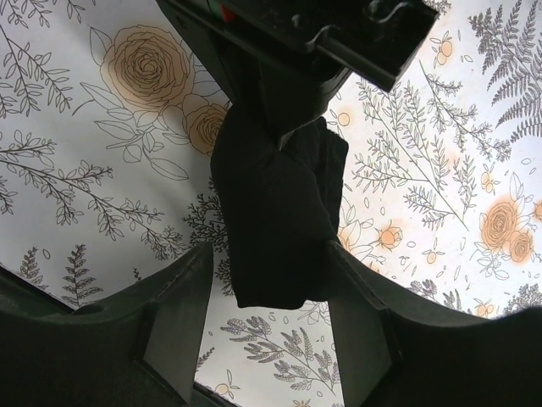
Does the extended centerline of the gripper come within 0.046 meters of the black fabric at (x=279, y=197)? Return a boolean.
True
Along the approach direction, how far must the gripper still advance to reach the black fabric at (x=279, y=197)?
Still 13 millimeters.
